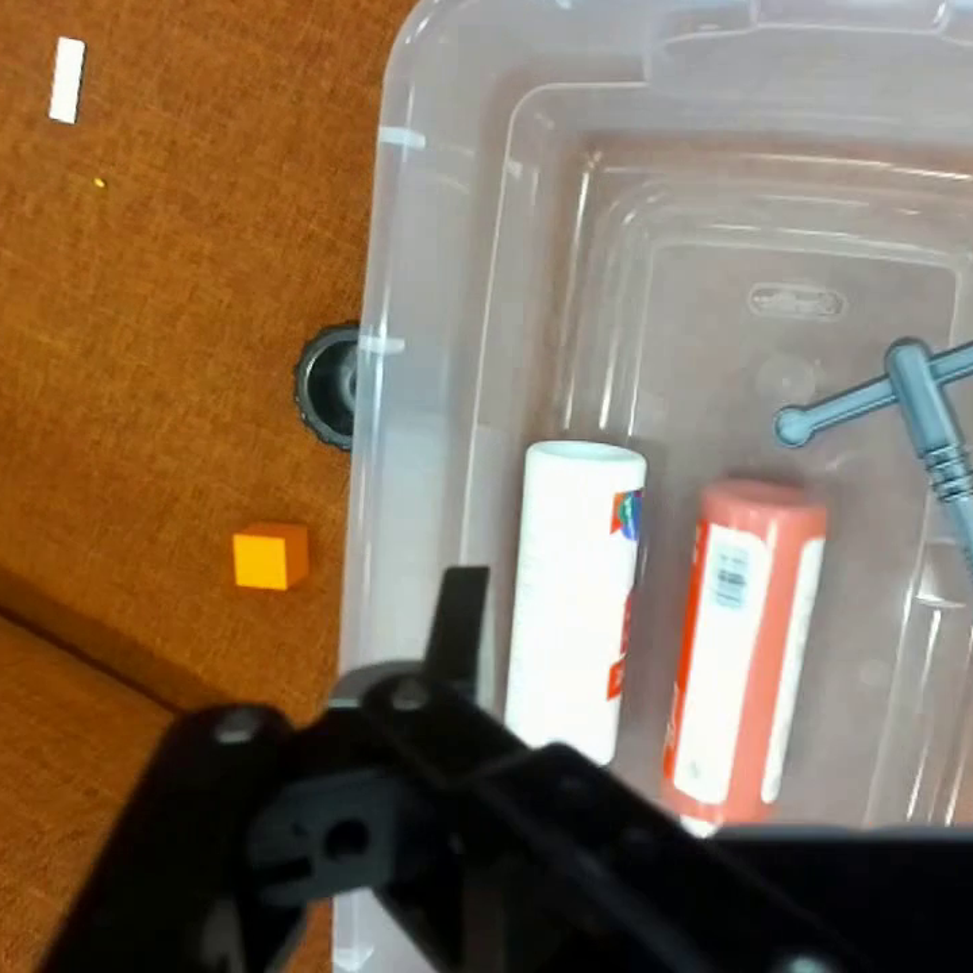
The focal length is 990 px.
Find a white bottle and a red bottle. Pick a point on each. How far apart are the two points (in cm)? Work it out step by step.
White bottle: at (572, 607), depth ≈ 43.2 cm
Red bottle: at (741, 650), depth ≈ 42.9 cm
Difference across the image ≈ 7.5 cm
Depth difference = 43.2 − 42.9 = 0.3 cm
Distance = √(difference across the image² + depth difference²) = √(7.5² + 0.3²) = 7.5 cm
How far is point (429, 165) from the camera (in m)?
0.337
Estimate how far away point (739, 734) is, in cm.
43.7
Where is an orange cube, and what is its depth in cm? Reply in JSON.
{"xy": [269, 556], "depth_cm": 48.1}
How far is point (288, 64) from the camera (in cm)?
46.7
